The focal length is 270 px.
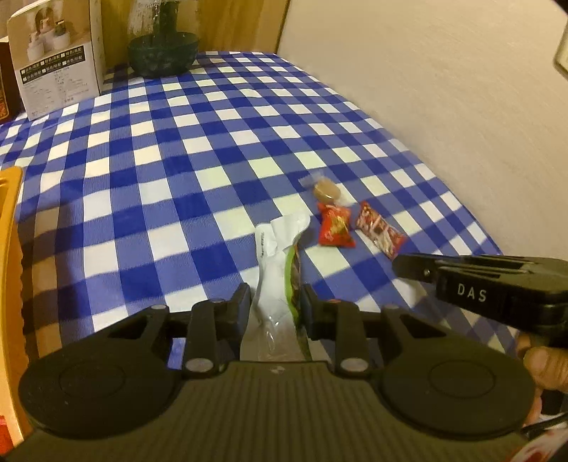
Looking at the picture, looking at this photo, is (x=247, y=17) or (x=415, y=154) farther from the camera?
(x=247, y=17)

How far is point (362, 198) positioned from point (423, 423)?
9.39 inches

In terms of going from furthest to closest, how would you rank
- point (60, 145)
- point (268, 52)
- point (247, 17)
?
point (268, 52) > point (247, 17) > point (60, 145)

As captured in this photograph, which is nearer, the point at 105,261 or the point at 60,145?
the point at 105,261

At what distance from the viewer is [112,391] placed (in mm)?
43

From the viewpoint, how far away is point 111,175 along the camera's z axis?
0.211m

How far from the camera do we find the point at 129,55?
0.319 metres

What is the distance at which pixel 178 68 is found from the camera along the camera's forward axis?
358mm

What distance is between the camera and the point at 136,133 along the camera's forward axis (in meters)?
0.256

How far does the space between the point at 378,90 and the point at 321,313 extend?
39.3cm

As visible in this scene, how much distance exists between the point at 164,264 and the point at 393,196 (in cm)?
23.7

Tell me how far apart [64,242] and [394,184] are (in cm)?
33.6

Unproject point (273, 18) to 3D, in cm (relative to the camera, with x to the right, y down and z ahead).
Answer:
(-0.8, -45.9, 45.8)

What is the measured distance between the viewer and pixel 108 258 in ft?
0.533

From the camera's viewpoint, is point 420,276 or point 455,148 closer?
point 420,276

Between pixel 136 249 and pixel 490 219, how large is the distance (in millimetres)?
398

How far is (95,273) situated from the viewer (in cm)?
15.3

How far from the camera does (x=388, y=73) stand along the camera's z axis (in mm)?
337

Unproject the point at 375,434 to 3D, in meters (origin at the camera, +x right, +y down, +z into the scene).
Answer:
(0.019, 0.041, 0.037)

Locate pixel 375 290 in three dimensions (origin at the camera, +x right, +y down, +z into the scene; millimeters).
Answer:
(76, 51, 191)

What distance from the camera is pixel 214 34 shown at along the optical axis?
1.424 ft

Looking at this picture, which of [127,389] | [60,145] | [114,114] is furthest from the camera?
[114,114]

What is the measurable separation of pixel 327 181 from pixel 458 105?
223 millimetres
